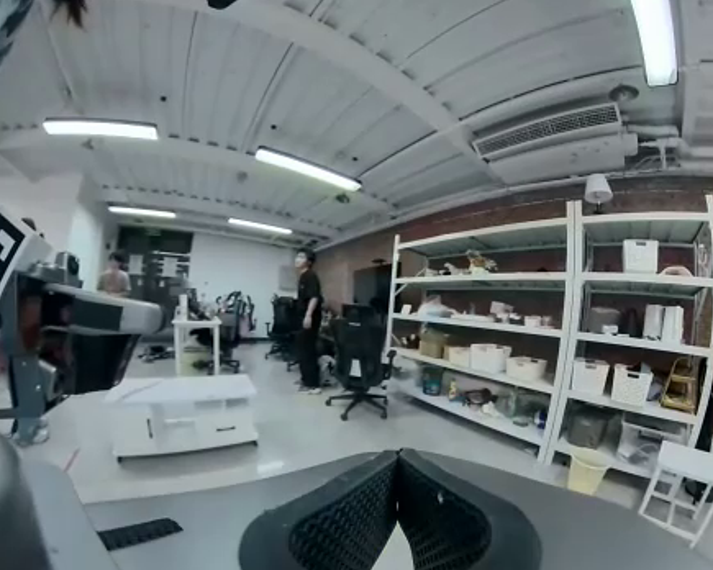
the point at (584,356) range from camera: 151 centimetres.
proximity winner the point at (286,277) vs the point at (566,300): The point at (566,300).
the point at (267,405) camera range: 229 centimetres.
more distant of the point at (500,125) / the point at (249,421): The point at (500,125).
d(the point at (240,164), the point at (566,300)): 379 centimetres.
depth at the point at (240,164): 309 centimetres.
